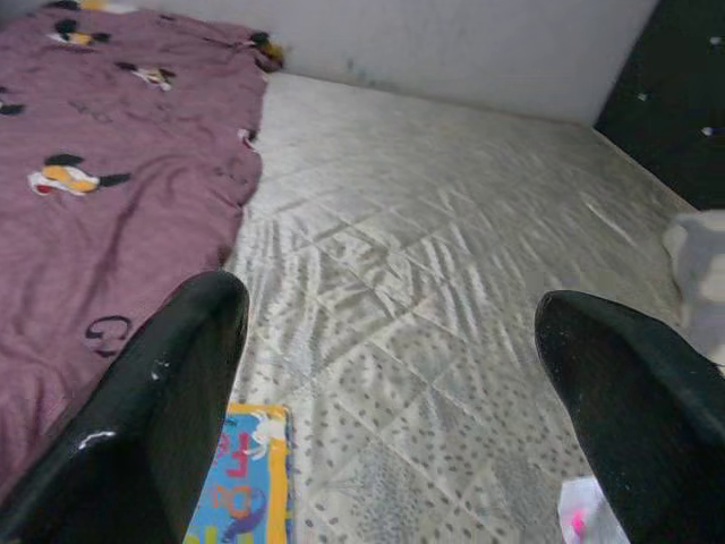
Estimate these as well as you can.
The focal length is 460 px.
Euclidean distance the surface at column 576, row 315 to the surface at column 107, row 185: 0.758 meters
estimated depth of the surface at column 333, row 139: 1.037 meters
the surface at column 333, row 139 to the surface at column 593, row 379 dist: 1.013 meters
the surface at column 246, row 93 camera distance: 1.096 meters
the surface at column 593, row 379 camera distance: 0.081 meters
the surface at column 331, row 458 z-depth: 0.451 meters
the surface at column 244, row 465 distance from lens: 0.416 meters
